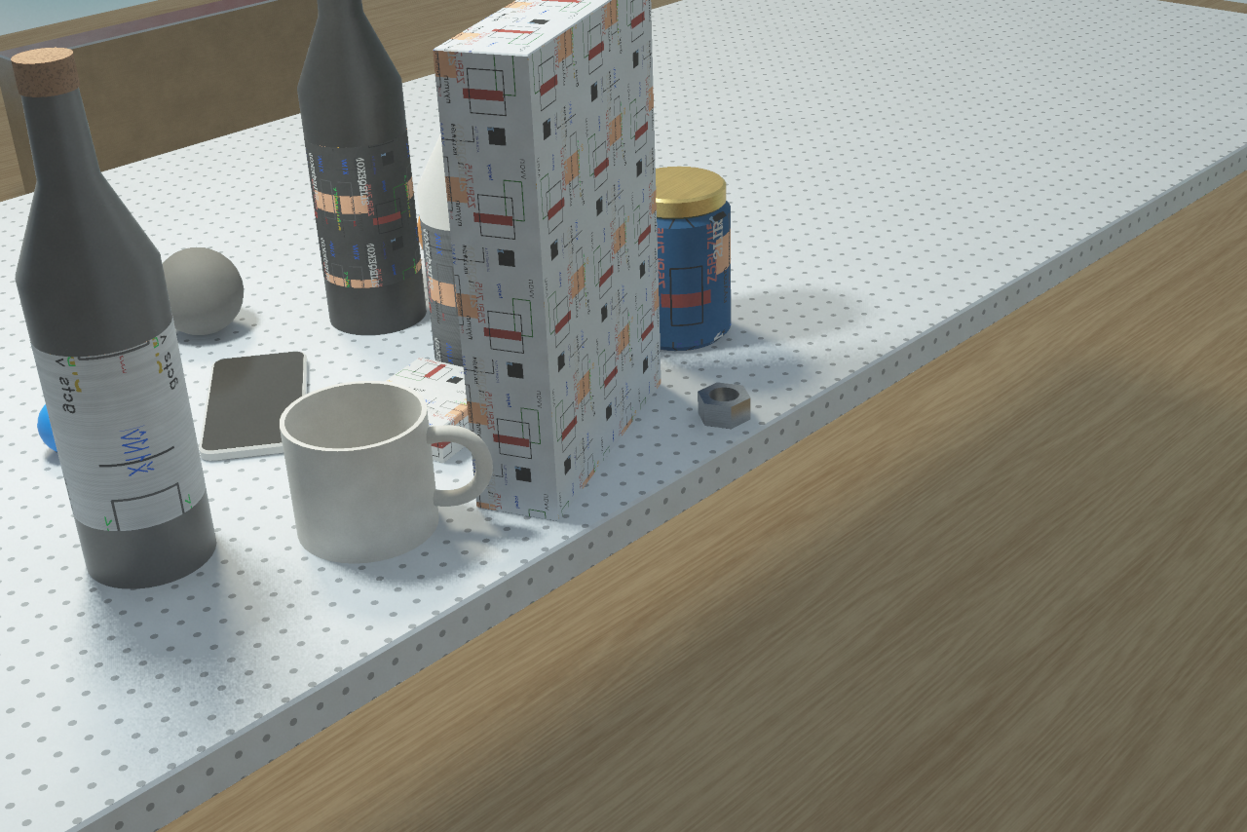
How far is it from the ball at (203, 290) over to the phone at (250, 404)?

0.4 feet

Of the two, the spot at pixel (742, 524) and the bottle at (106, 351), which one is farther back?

the spot at pixel (742, 524)

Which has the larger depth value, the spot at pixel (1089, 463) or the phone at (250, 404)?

the spot at pixel (1089, 463)

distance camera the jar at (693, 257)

3.6 feet

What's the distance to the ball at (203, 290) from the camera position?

3.7 feet

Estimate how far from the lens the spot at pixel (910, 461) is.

8.3 feet

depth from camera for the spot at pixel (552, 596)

7.3 feet

